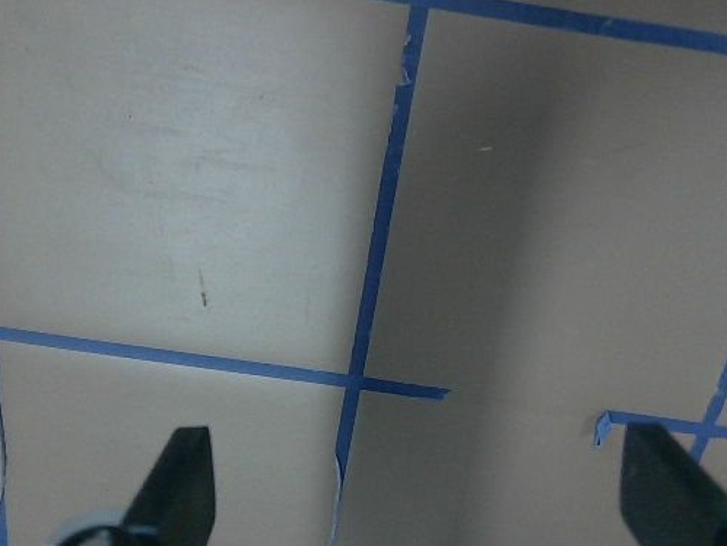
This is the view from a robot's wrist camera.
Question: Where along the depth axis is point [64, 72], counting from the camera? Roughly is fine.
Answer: 38 cm

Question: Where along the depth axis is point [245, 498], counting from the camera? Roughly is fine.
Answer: 49 cm

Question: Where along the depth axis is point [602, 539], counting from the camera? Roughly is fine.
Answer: 50 cm

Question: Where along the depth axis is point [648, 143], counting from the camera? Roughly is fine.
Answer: 39 cm

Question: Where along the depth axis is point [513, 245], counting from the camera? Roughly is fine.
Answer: 41 cm

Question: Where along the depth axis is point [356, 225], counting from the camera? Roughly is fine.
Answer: 41 cm

